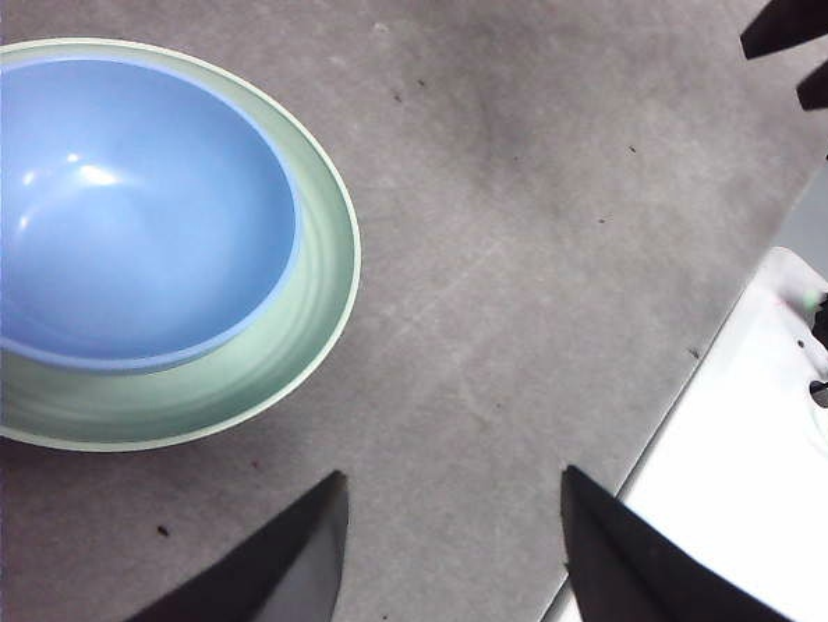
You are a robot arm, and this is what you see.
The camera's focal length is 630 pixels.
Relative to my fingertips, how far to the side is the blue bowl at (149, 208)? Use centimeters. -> Left by 13.7 cm.
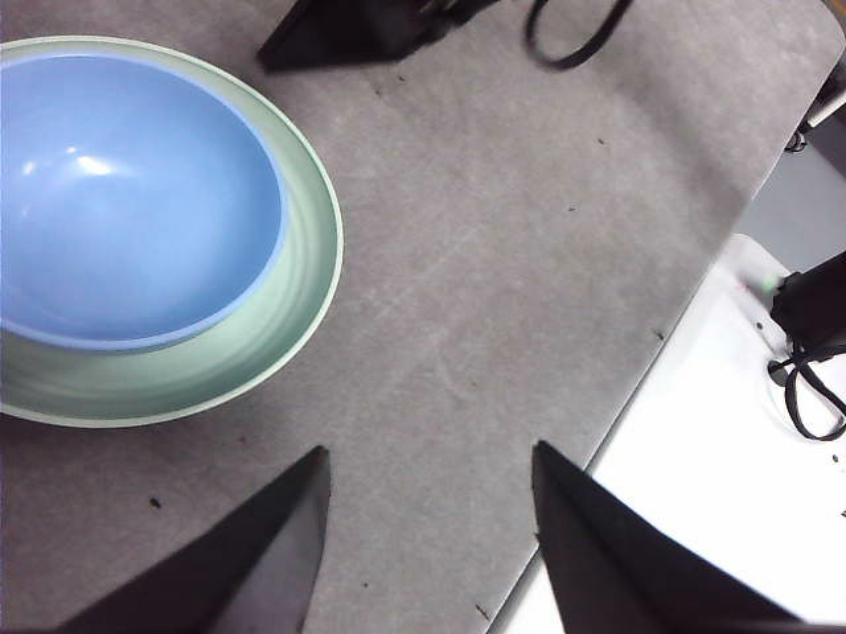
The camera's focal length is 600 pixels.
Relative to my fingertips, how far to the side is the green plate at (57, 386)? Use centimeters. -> Left by 14.3 cm.
